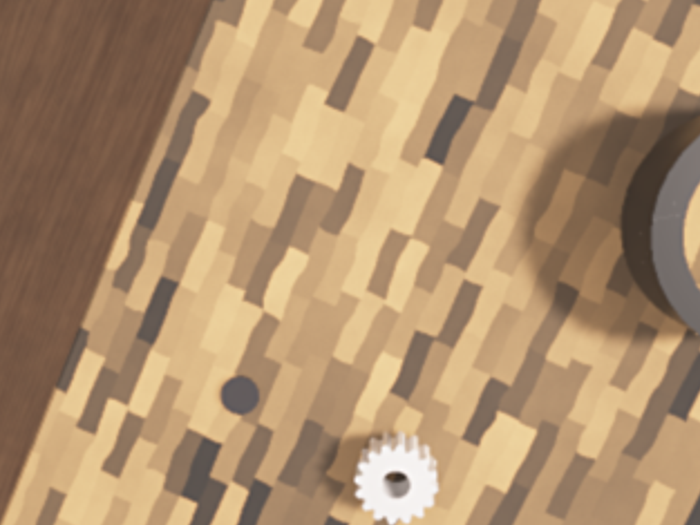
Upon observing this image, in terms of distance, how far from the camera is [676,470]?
392 mm

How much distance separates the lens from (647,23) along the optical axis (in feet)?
1.209

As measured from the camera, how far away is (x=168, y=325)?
1.306 feet

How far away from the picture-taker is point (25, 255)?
4.283 ft

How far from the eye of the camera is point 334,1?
14.77 inches

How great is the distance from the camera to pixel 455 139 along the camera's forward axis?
0.380 meters

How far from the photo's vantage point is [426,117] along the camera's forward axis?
1.244ft
